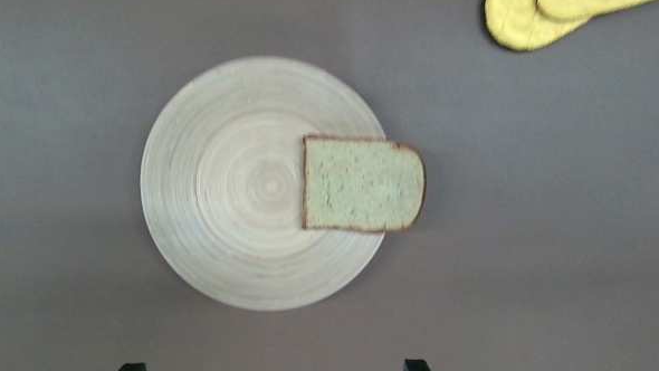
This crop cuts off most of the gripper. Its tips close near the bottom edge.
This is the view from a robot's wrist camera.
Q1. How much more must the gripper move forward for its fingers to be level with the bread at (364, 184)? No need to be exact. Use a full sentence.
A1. Only counting the approach direction, the bread at (364, 184) is forward of the fingertip plane by 34 cm.

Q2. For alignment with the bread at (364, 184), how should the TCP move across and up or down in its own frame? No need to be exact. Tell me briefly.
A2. It's 8 cm to the right and 6 cm up.

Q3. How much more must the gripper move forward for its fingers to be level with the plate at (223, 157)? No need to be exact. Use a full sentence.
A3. Only counting the approach direction, the plate is forward of the fingertip plane by 38 cm.

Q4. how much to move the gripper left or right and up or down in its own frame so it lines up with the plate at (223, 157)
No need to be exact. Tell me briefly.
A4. Shift 9 cm to the left and 9 cm up.

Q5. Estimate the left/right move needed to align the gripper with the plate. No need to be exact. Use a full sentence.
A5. The sideways correction needed to align the end effector with the plate is 9 cm to the left.

